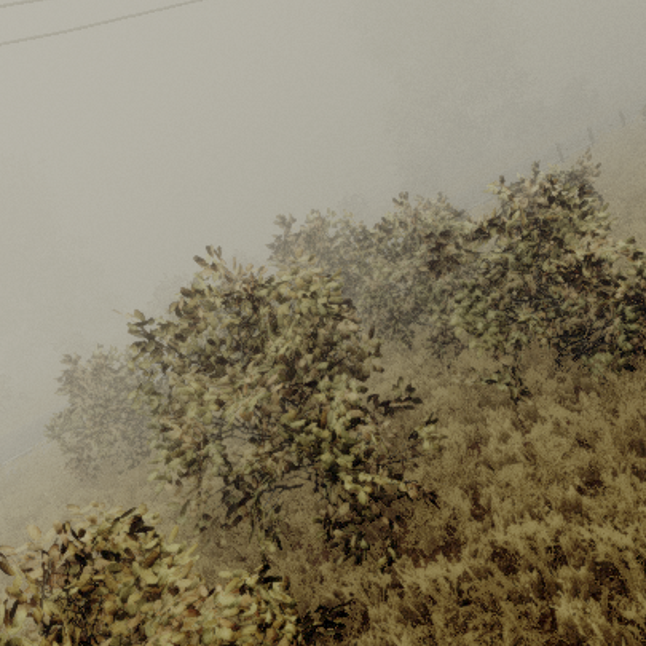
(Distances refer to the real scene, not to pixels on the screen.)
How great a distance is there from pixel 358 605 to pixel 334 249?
8822 millimetres

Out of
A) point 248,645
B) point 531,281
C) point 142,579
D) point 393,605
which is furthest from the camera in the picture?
point 531,281

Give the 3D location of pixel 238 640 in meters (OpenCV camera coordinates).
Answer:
(-0.61, 2.31, 3.58)

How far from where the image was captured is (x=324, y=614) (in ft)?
13.3

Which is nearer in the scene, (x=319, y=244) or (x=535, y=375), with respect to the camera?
(x=535, y=375)

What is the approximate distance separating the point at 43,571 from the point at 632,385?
19.6ft

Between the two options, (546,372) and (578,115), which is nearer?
(546,372)

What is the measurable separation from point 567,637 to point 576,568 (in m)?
0.64

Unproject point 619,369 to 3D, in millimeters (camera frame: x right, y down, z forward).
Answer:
(3560, 566, 5976)

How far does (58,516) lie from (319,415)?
8.57 meters

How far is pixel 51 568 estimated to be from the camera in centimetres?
333

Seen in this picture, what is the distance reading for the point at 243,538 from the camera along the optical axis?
6.82 m

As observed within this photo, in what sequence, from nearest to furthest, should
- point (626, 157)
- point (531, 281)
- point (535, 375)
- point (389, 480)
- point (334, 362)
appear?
1. point (389, 480)
2. point (334, 362)
3. point (531, 281)
4. point (535, 375)
5. point (626, 157)

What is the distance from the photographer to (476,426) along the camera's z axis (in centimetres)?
759

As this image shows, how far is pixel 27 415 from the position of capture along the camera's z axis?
28140 mm

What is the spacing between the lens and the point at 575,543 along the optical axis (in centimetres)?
451

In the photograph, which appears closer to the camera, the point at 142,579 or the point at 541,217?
the point at 142,579
